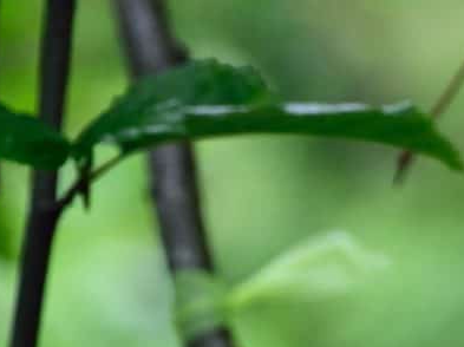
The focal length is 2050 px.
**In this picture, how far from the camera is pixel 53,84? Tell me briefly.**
18.0 in, roughly.

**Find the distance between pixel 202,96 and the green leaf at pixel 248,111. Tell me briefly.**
Straight line: 0.5 in.

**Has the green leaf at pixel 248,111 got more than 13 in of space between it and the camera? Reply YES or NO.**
YES

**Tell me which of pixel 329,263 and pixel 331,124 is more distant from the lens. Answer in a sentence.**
I'd go with pixel 329,263.

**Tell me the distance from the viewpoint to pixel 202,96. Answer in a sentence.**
The depth is 17.6 in.

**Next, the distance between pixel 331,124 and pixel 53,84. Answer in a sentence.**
The distance is about 2.5 in.

